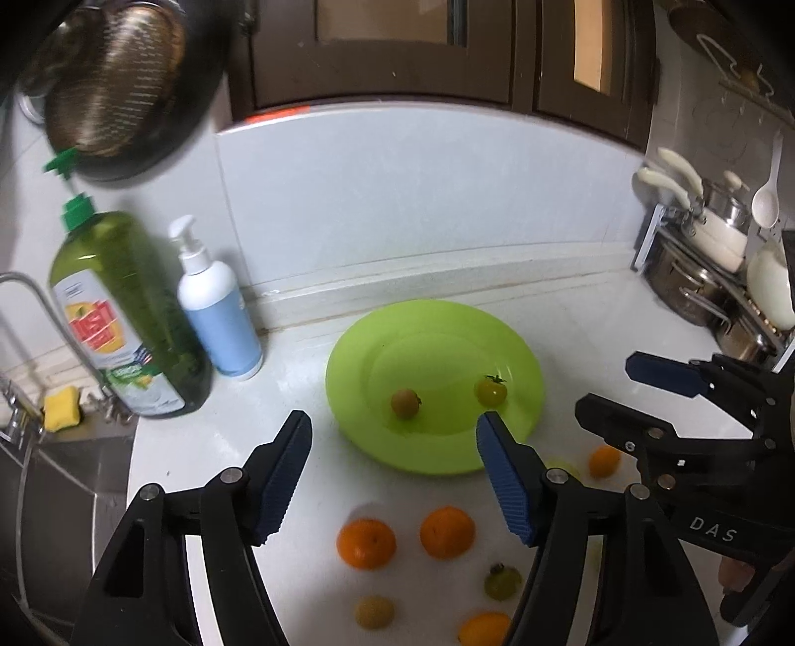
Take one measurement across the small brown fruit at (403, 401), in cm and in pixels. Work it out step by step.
Actual size ≈ 2.9 cm
Endpoints: (397, 391), (414, 417)
Apparent size = √((414 − 397)² + (417 − 391)²) = 31 px
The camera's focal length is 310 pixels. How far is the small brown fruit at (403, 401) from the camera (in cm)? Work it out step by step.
Distance = focal length × actual size ÷ apparent size = 310 × 2.9 ÷ 31 = 29.0 cm
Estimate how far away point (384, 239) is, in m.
0.352
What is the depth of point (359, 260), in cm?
36.2
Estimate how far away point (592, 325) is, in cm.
38.1
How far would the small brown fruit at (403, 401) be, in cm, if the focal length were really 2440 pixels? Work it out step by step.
Distance = focal length × actual size ÷ apparent size = 2440 × 2.9 ÷ 31 = 228.3 cm
